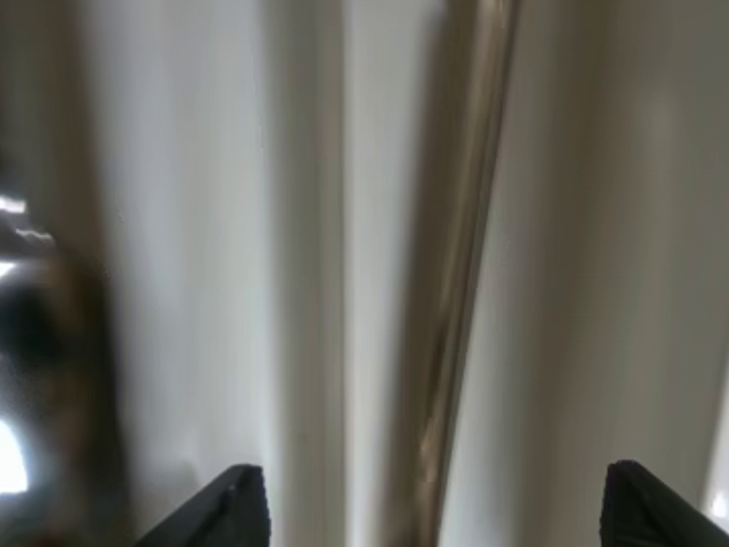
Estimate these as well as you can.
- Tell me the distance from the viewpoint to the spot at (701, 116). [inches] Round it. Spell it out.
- Six inches.
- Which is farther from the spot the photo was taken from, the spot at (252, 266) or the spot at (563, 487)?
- The spot at (563, 487).
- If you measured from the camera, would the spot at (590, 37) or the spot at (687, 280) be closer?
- The spot at (590, 37).
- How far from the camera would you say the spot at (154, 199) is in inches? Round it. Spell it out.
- Five inches.
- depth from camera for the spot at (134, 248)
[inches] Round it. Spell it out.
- Six inches.
